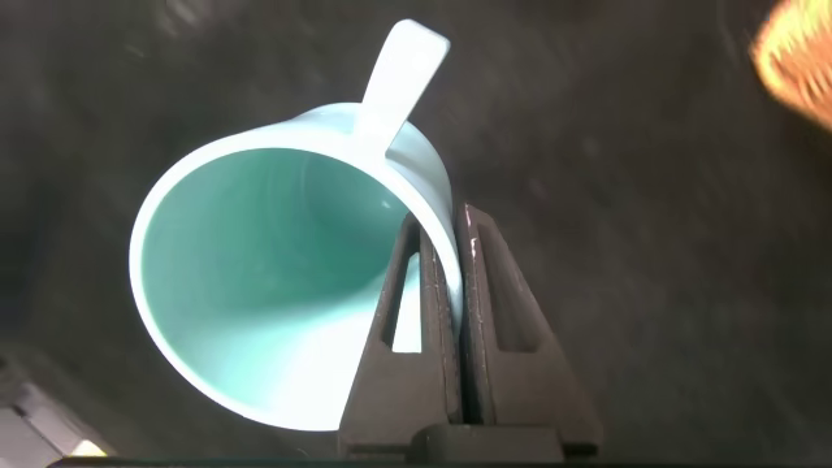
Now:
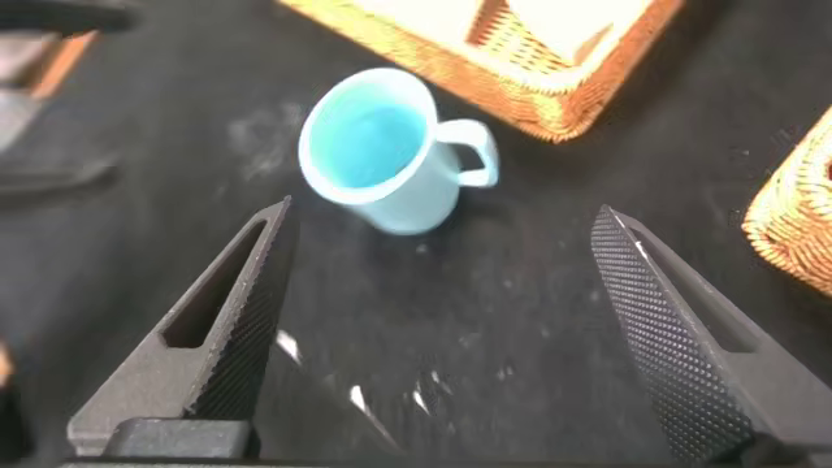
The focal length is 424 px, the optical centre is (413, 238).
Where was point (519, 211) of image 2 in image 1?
[509, 52]
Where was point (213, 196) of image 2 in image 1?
[130, 59]
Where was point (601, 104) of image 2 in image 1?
out of view
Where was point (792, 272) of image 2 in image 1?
[797, 103]
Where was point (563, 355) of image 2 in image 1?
[558, 209]
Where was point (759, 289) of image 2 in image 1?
[761, 124]
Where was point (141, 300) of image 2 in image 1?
[73, 194]
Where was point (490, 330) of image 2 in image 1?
[482, 190]
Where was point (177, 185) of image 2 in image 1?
[76, 46]
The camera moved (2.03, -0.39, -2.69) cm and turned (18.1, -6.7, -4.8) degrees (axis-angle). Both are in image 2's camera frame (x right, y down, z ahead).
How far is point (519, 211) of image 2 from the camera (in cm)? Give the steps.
In image 1: (509, 52)
Lens distortion: small
Corrected for the turn = (509, 52) rotated by (-18.1, 6.7, 4.8) degrees = (562, 203)
Disparity in x = 562 − 519 = 43 px
Pixels from centre = 562 − 413 = 149 px
Depth = (focal length × move right − pixels from centre × move ahead) / disparity = (424 × 2.03 − 149 × (-2.69)) / 43 = (860.72 − (-400.81)) / 43 = 1261.53 / 43 = 29.3 cm
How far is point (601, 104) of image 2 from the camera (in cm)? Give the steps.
In image 1: out of view, so can't triangulate
Depth by eye ≈ 28.4 cm
